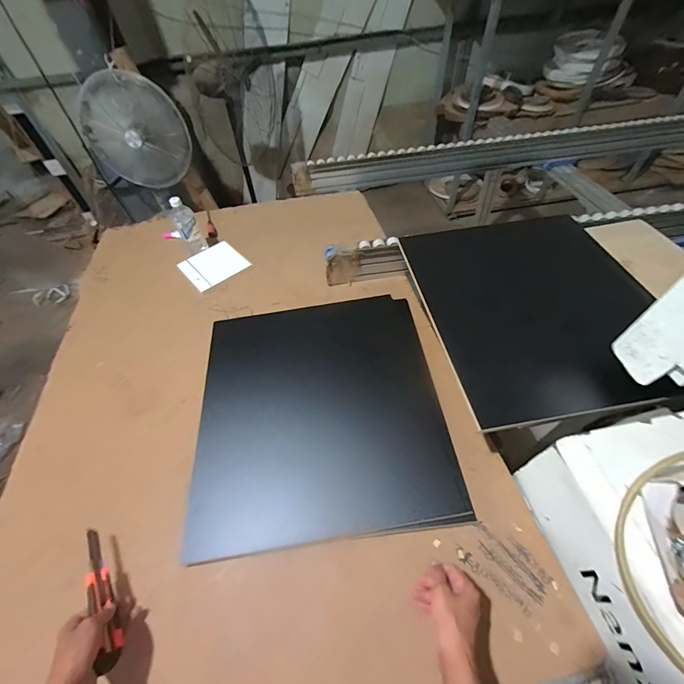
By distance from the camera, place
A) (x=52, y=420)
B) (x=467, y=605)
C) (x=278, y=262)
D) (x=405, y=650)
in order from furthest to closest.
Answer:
(x=278, y=262) > (x=52, y=420) > (x=405, y=650) > (x=467, y=605)

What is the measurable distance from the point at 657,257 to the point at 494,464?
77.5 cm

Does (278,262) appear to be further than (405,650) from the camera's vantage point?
Yes

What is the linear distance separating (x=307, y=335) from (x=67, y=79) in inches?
96.26

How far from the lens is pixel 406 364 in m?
0.866

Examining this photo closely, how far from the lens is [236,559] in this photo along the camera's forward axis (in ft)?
1.973

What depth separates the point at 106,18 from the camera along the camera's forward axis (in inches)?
60.21

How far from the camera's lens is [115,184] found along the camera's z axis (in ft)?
6.188

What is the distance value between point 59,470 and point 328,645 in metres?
0.651

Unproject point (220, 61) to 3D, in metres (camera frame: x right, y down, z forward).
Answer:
(-0.618, -1.422, 1.637)

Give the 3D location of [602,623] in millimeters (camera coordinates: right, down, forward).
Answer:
(394, 425, 487)

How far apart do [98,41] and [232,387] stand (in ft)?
6.637

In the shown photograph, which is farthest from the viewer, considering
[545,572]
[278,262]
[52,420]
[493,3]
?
[493,3]

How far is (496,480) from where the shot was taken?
2.117 ft

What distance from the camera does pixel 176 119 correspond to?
5.149 ft

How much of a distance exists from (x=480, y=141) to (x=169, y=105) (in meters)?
1.540

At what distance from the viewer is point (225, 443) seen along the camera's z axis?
71.4 cm

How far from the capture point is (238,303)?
1031mm

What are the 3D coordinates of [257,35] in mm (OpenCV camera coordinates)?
(-506, -1844, 1941)

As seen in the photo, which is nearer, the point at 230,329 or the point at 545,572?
the point at 545,572

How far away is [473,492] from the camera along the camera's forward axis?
63.2cm

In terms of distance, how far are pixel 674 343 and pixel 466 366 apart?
15.77 inches

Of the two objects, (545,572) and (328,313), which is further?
(328,313)
